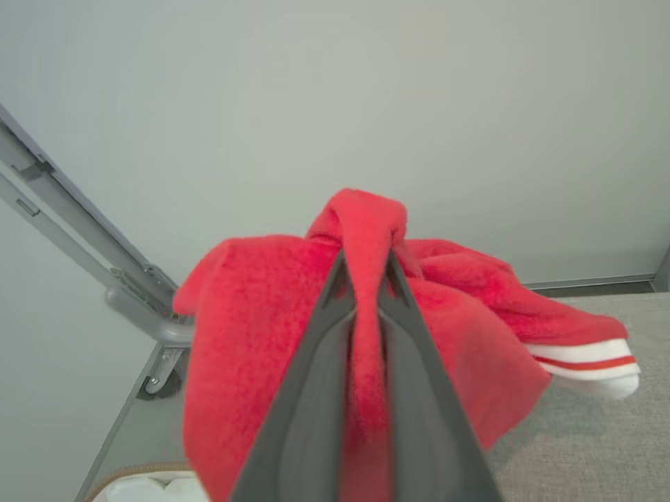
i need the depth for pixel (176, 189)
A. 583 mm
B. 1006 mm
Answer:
A
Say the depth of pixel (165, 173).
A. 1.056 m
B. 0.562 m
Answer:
B
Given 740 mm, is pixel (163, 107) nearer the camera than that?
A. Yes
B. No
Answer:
A
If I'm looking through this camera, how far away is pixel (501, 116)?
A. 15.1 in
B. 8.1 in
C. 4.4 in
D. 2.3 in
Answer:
A
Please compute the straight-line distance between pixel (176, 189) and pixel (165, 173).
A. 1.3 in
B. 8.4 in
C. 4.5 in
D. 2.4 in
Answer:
A
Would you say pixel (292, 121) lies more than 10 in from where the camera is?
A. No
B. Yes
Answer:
B
